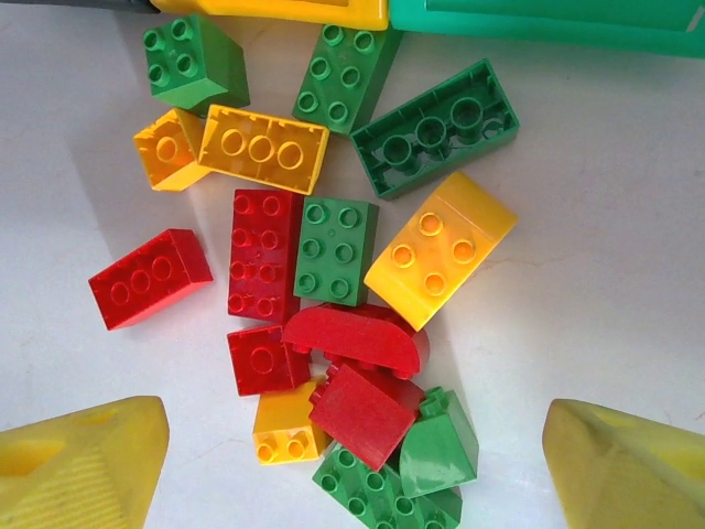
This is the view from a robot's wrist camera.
> After rotating the image 360 degrees, does the red block located at (x=167, y=269) appear to the left of the green brick located at (x=336, y=245)?
Yes.
> For someone facing the lens head-on, which arm, left or right, would have to reach across their body to touch the red block located at (x=167, y=269)?
Left.
